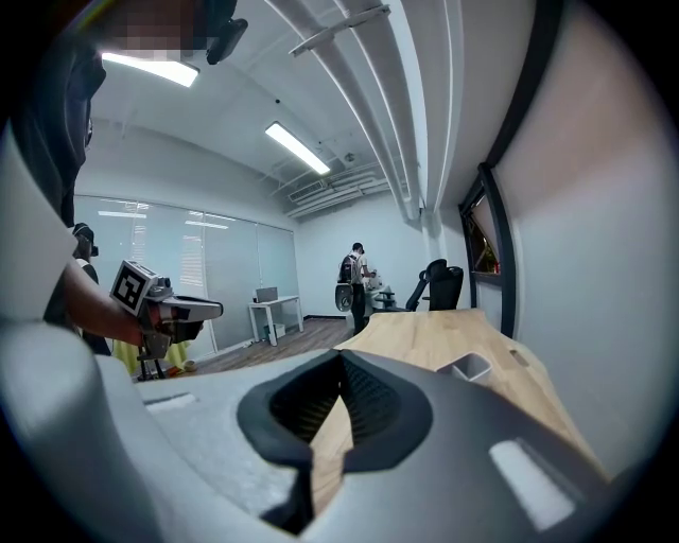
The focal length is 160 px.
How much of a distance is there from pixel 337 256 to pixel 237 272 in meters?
2.27

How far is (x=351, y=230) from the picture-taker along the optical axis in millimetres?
3763

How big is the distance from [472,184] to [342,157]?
2.50 metres

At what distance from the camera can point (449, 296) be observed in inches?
46.66

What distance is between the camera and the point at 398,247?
3.32m

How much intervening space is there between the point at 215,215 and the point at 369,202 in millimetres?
3262

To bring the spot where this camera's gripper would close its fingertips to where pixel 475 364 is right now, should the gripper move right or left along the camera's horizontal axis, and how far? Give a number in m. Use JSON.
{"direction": "right", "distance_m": 0.368}

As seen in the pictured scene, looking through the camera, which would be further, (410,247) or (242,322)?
(410,247)

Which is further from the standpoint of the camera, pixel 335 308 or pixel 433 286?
pixel 335 308

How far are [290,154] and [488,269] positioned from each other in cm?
365.7

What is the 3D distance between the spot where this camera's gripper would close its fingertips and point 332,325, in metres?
3.75

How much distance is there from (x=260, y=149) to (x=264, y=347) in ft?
11.71

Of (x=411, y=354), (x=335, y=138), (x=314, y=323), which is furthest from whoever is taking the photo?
(x=314, y=323)

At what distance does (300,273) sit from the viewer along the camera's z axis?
4310 mm

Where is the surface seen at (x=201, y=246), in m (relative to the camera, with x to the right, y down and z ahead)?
(-2.382, -0.400, 2.180)

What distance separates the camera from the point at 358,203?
3.70 metres

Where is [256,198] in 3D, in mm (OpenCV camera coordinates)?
(-1922, -1610, 3178)

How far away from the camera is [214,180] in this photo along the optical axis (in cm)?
229.2

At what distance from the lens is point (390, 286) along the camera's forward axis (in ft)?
11.03

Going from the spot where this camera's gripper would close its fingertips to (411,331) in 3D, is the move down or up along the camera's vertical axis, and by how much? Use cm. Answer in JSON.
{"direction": "down", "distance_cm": 28.2}

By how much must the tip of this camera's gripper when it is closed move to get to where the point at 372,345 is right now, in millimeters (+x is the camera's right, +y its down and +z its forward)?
(156, 304, 602)

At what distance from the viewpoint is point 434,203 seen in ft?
7.51

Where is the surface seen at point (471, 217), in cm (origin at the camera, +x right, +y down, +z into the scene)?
(168.8, -67.9, 168.1)

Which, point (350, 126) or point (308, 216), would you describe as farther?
point (308, 216)

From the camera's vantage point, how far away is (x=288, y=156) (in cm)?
259.1

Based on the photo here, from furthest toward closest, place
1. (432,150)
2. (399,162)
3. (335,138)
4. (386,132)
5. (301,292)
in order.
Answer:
(301,292) > (399,162) > (335,138) > (386,132) > (432,150)

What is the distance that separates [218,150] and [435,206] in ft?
12.74
